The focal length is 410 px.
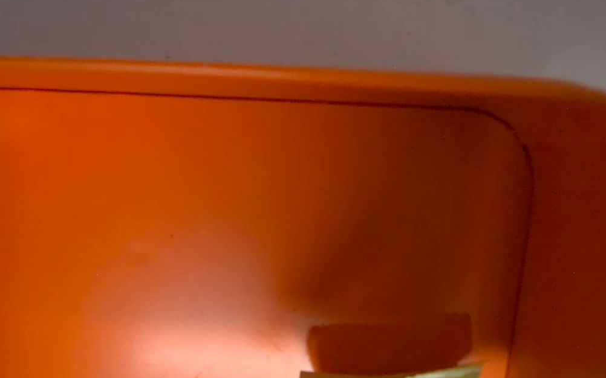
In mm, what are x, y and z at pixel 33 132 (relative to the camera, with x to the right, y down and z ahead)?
(-78, -14, 125)

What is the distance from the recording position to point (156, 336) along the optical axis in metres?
0.130

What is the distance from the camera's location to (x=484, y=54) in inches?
4.61

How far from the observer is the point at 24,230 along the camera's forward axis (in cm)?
12.9

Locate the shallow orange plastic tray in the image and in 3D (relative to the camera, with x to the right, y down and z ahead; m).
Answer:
(178, 274), at (-0.039, 0.026, 0.128)

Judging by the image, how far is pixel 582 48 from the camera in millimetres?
115

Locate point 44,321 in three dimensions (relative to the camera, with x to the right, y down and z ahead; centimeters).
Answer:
(-8.4, 4.1, 13.1)

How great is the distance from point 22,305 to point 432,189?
133 millimetres

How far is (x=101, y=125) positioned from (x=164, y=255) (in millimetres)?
39

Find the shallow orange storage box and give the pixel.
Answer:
[241, 73]

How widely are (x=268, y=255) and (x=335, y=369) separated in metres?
0.042

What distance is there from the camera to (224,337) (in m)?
0.129

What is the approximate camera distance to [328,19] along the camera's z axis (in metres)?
0.119

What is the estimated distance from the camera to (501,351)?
120mm

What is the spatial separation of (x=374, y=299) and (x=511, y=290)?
0.042 m

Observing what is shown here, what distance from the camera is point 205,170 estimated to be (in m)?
0.125
